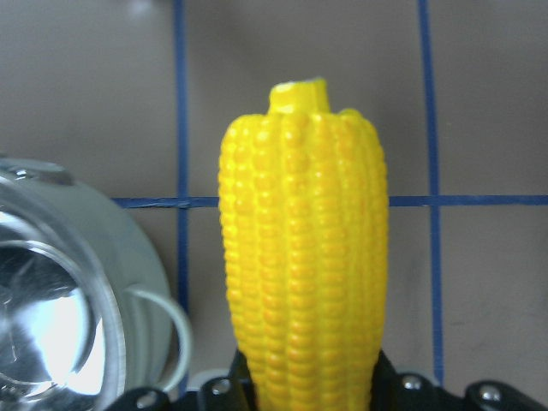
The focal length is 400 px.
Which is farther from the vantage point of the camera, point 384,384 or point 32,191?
point 32,191

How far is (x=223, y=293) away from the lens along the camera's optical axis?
37.5 centimetres

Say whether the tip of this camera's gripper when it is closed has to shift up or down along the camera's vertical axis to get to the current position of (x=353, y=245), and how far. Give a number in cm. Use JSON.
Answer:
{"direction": "up", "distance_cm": 4.6}

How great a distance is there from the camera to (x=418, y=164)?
1.266 ft

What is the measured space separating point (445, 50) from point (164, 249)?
0.332 meters

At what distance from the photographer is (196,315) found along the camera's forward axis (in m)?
0.373

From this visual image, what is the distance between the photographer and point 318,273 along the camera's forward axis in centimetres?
11.1

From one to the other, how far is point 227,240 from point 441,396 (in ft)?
0.236

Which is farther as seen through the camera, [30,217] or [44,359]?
[44,359]

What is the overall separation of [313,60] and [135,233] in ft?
0.752

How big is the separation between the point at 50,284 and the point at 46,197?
0.080m

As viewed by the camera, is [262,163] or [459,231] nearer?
[262,163]

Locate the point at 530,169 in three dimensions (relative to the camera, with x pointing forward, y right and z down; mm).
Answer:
(391, 251, -35)

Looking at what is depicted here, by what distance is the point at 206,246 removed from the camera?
375mm

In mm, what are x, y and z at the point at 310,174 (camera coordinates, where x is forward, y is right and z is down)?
(107, 9, -8)

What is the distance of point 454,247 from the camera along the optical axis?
386 millimetres

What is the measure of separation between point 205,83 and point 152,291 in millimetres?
204

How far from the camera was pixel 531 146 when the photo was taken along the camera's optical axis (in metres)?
0.391

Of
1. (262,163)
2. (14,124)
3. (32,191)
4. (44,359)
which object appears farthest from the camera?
(14,124)

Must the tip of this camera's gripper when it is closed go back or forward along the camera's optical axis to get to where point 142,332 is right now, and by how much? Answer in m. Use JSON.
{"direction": "forward", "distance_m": 0.110}

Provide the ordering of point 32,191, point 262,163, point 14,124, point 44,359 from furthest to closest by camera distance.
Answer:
point 14,124 > point 44,359 > point 32,191 > point 262,163

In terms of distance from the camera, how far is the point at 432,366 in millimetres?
383

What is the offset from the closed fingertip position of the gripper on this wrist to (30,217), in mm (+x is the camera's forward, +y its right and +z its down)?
(92, -167, -50)

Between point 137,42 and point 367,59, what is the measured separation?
0.220 metres

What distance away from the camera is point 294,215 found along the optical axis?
108 millimetres

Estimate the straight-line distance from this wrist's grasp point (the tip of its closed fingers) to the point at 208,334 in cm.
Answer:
23.4

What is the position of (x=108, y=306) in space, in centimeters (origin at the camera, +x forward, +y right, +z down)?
(24.4, -10.3, 6.2)
